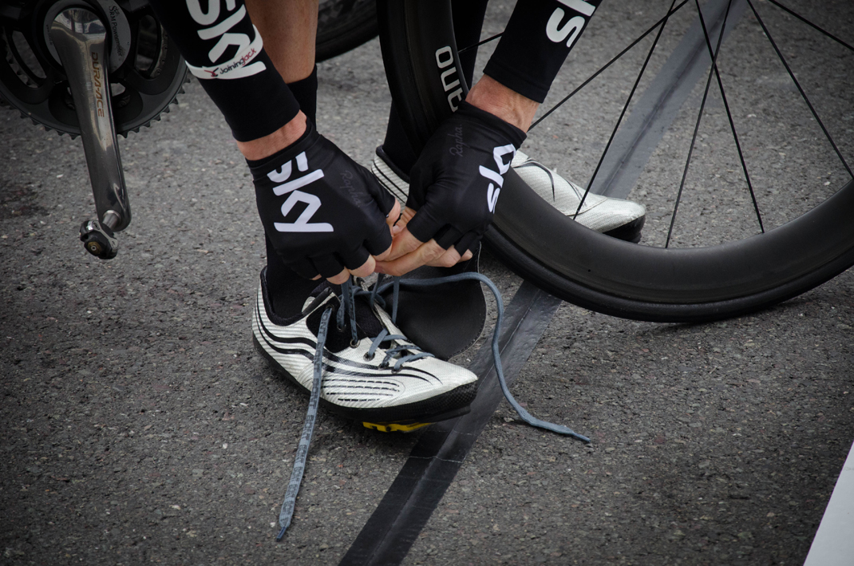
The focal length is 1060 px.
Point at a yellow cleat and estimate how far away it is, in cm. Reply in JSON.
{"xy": [394, 426], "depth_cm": 90.5}
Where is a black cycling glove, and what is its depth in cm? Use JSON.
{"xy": [321, 207], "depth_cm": 81.0}
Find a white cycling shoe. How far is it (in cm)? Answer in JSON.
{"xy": [550, 189], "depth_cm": 111.1}
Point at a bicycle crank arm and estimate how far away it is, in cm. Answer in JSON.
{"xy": [93, 122], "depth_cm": 95.2}
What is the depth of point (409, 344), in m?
0.93
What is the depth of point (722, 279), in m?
1.01
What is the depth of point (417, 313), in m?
0.97
